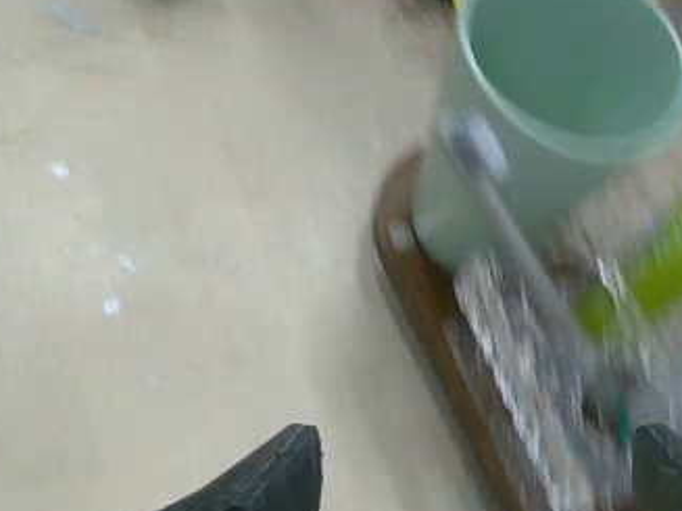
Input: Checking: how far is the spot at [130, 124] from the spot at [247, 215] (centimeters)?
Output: 7.1 cm.
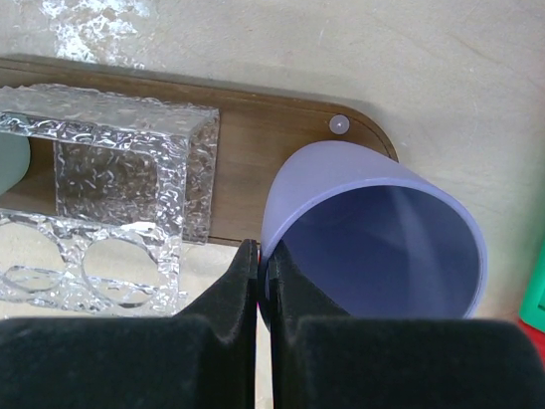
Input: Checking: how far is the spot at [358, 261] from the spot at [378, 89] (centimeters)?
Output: 11.9 cm.
